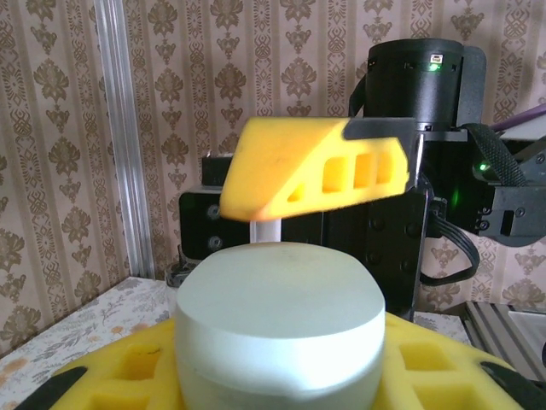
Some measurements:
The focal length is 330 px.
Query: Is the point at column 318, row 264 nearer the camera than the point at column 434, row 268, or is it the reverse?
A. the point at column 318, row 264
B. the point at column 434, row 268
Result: A
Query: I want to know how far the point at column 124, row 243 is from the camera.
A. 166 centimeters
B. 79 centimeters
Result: B
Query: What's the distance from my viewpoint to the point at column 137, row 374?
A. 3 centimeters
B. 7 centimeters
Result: B
